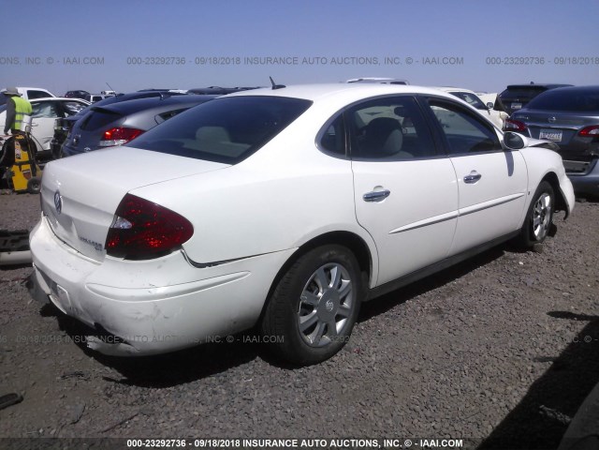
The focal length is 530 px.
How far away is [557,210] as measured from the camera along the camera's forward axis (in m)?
5.83

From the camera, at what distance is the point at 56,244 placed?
2967 mm

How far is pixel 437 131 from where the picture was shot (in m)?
3.76

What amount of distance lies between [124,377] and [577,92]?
24.8 feet

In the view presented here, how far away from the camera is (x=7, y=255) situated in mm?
4402

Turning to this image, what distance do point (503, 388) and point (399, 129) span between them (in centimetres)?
173

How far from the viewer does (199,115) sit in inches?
141

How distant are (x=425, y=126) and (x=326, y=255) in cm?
139

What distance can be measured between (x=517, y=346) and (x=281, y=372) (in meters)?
1.50

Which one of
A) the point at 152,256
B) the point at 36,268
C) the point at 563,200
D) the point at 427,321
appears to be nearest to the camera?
the point at 152,256

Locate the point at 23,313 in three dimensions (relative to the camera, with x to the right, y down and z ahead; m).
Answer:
(-1.89, 0.61, 3.62)

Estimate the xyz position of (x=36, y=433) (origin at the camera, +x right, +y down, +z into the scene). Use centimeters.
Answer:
(-122, 96, 244)

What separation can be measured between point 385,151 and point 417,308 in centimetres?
121

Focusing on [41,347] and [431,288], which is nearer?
[41,347]

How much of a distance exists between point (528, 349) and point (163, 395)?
2.19 metres

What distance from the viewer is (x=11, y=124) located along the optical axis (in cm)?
866

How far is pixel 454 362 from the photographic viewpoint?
310cm

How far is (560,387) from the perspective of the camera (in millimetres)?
2842

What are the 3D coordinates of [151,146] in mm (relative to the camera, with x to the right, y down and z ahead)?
(-918, -483, 3260)

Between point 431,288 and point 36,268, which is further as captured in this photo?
point 431,288

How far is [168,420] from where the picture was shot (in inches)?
101

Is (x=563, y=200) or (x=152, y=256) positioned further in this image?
(x=563, y=200)

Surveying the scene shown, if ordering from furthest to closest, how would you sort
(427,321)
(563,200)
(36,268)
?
(563,200), (427,321), (36,268)
